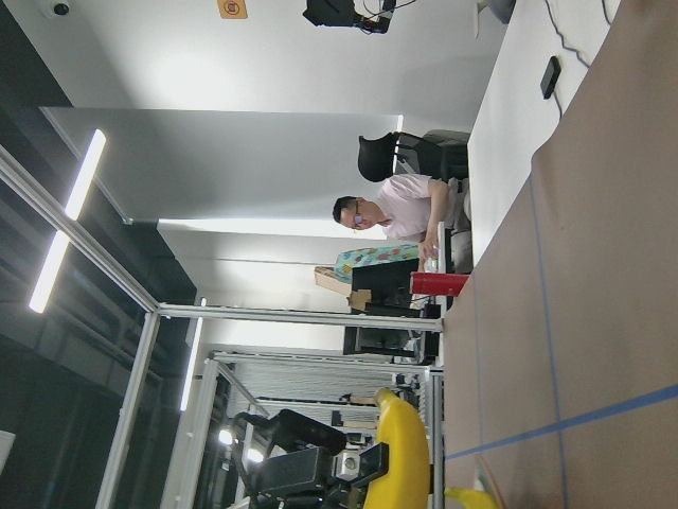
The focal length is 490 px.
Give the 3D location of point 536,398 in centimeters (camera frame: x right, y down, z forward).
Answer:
(30.0, 22.1, 74.2)

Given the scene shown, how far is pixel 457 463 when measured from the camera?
1.230 metres

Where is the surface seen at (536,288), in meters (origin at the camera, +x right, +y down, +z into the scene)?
(0.309, 0.057, 0.766)

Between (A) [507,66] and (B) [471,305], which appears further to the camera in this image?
(A) [507,66]

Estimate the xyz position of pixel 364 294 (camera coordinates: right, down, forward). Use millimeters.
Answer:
(125, 203, 2393)

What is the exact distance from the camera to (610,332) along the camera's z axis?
21.21 inches

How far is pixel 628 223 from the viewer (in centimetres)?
51.2

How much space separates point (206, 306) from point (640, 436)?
4.313ft

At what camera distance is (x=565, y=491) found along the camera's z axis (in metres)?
0.626

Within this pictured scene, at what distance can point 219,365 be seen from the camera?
219.1 cm

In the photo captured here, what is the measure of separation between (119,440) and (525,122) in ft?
4.516

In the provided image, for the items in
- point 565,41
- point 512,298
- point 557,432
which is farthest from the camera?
point 565,41

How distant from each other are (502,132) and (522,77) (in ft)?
0.611

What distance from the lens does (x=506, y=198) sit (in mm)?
1303

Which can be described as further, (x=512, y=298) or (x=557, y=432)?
(x=512, y=298)

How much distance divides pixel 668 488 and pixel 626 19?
18.66 inches

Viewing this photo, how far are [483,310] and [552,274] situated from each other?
383 mm

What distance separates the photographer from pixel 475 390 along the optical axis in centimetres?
111.2

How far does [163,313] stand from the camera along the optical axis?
153.1cm

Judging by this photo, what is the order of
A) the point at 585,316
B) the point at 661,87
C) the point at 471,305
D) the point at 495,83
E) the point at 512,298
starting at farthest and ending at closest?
the point at 495,83 → the point at 471,305 → the point at 512,298 → the point at 585,316 → the point at 661,87

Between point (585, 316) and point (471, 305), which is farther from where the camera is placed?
point (471, 305)

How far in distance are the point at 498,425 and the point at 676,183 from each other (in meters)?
0.618

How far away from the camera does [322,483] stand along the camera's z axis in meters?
0.398
